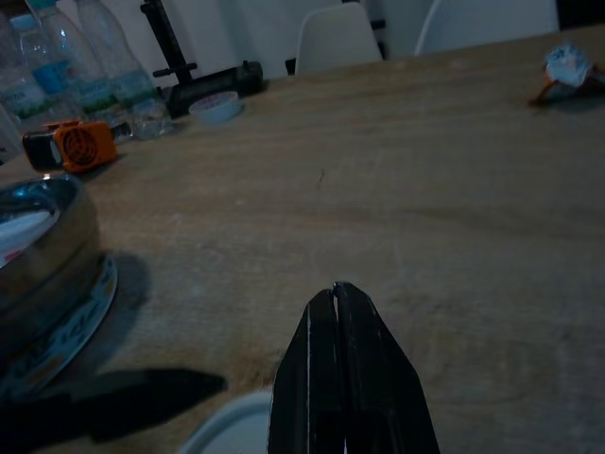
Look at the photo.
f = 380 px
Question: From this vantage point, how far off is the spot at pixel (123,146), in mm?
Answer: ~589 mm.

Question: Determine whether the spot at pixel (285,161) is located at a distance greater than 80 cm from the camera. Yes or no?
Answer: No.

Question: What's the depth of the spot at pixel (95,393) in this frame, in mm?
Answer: ~135 mm.

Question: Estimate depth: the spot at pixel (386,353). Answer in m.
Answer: ~0.076 m.

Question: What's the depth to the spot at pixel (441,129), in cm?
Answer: ~36.1 cm.

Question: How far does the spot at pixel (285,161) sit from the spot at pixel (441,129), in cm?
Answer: ~15.7 cm.

